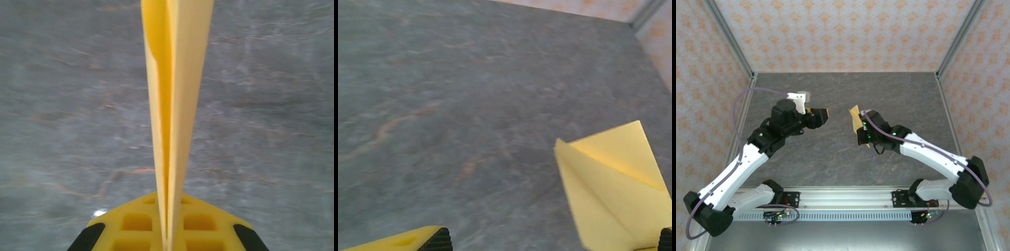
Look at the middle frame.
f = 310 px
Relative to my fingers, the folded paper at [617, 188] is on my right.
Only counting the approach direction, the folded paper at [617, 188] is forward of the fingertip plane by 13.9 centimetres.
